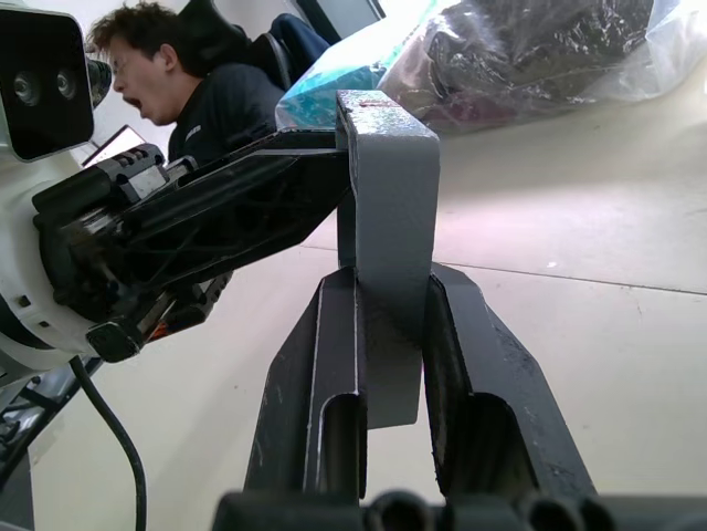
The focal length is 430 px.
viewer distance to the surface at (690, 477) = 16.3 centimetres
measured depth of the surface at (255, 469) = 6.0 centimetres
the surface at (521, 107) z distance from camera = 39.2 centimetres
the surface at (613, 482) depth value = 17.7 centimetres
the surface at (580, 75) to the surface at (259, 429) depth separation = 29.0 centimetres
the surface at (499, 221) depth = 32.9 centimetres
